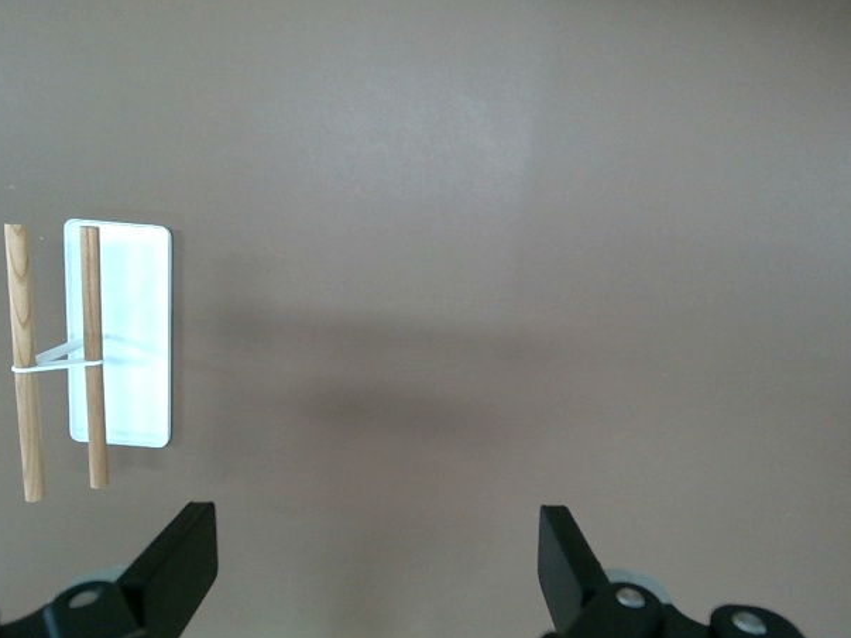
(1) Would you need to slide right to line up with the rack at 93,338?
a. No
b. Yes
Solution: a.
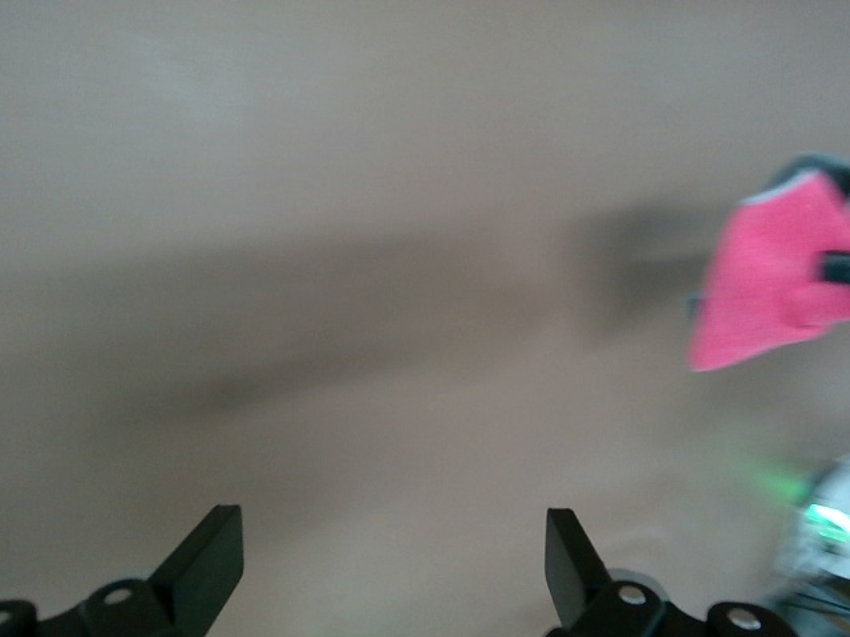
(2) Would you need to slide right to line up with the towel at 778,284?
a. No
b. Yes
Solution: b.
